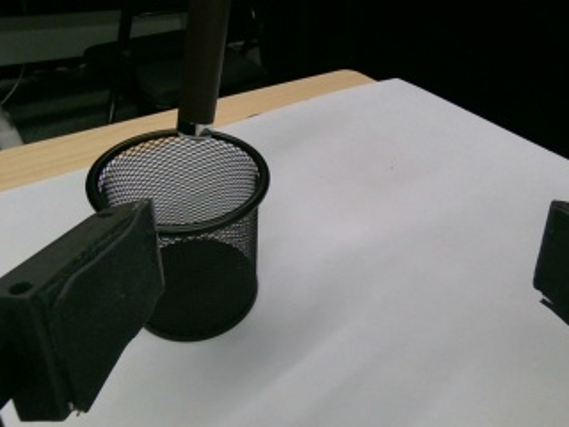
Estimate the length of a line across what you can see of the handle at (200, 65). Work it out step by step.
Real size ≈ 1.8 cm
Edge pixels: (184, 64), (221, 68)
Size in pixels = √((221 − 184)² + (68 − 64)²) = 37 px
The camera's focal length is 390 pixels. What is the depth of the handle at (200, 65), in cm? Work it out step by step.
Depth = focal length × real size / size in pixels = 390 × 1.8 / 37 = 19.0 cm
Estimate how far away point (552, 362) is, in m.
0.26
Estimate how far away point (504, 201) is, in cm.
39.2
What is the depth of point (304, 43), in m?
1.20
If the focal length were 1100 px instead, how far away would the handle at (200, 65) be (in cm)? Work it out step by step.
Depth = focal length × real size / size in pixels = 1100 × 1.8 / 37 = 53.5 cm
